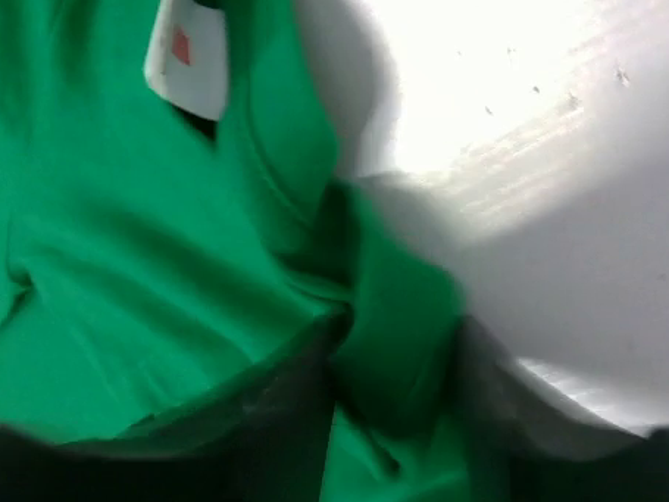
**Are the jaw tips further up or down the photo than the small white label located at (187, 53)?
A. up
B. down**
B. down

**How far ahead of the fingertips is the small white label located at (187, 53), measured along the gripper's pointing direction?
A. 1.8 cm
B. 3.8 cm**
B. 3.8 cm

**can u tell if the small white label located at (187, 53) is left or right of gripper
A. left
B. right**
A. left

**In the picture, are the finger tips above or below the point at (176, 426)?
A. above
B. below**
A. above

